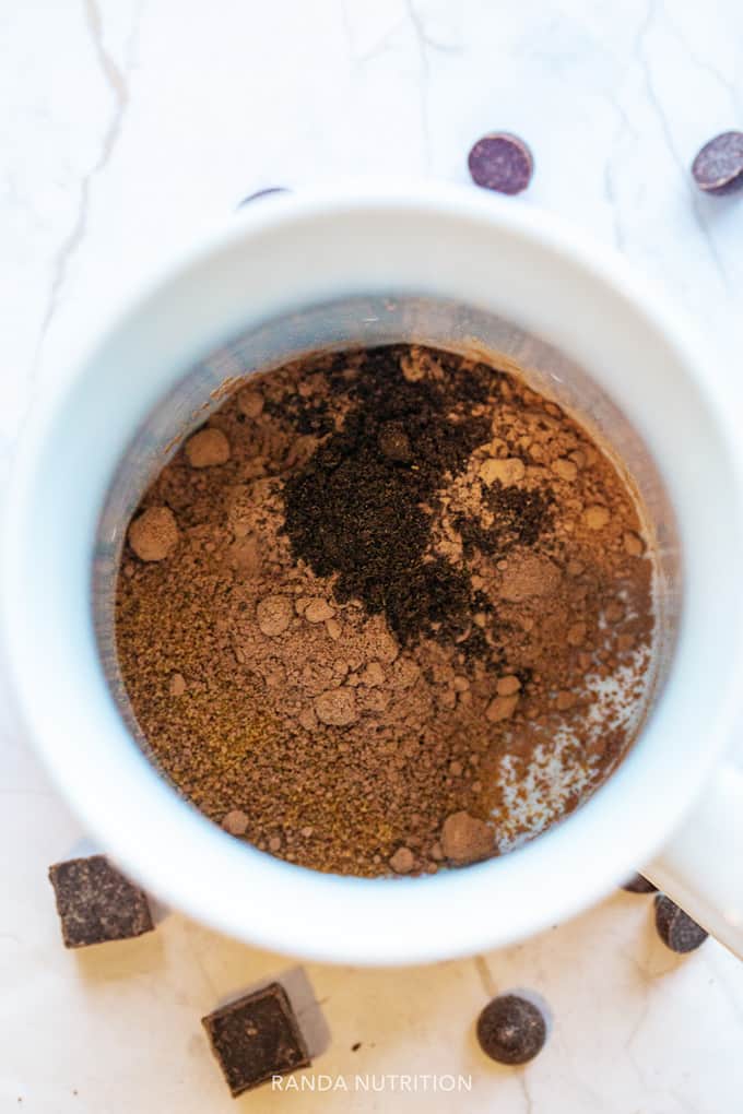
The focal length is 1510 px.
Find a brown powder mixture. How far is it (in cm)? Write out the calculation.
Location: (385, 613)
Edge pixels: (121, 653), (647, 572)
Span in the image = √((647 − 121)² + (653 − 572)²) = 532 px
True span ≈ 7.2 cm
Depth = focal length × true span ÷ span in the image = 1510 × 7.2 ÷ 532 = 20.4 cm
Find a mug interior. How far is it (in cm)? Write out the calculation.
Location: (378, 332)
Edge pixels: (141, 426), (653, 461)
Span in the image = √((653 − 141)² + (461 − 426)²) = 513 px
True span ≈ 6.8 cm
Depth = focal length × true span ÷ span in the image = 1510 × 6.8 ÷ 513 = 20.0 cm
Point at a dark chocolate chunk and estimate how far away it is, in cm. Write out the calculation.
Location: (256, 1039)
Edge pixels: (228, 1085), (285, 992)
Span in the image = √((285 − 228)² + (1085 − 992)²) = 109 px
True span ≈ 1.7 cm
Depth = focal length × true span ÷ span in the image = 1510 × 1.7 ÷ 109 = 23.6 cm
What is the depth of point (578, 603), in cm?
21.1
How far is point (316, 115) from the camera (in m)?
0.236
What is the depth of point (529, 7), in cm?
23.7
